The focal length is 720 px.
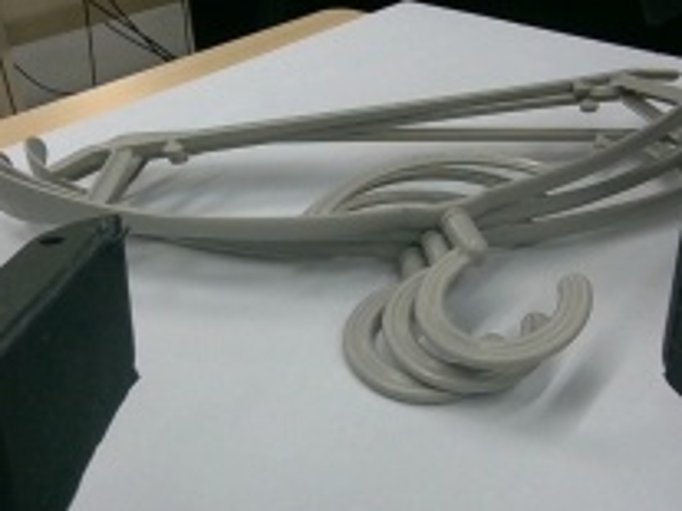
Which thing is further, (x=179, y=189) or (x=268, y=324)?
(x=179, y=189)

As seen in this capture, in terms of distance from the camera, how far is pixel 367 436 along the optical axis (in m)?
0.254

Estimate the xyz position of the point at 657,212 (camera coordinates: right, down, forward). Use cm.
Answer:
(16.1, -2.2, 36.2)

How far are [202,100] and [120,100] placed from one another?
90mm

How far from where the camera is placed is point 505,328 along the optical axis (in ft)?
0.978

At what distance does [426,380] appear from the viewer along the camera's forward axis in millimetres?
269

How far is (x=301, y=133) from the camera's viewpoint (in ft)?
1.295

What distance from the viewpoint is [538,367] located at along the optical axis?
280 millimetres

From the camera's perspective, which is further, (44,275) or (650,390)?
(650,390)

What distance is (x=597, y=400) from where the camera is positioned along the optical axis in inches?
10.43

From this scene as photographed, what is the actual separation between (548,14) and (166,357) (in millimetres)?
984

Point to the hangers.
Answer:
[436,219]

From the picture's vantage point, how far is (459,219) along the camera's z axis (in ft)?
1.014

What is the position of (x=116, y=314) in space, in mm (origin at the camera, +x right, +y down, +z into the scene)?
(-30, 8, 97)

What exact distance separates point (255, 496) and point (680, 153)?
0.271 m

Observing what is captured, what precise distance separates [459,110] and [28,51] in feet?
5.181

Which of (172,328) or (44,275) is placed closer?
(44,275)

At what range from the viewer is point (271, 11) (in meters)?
1.505
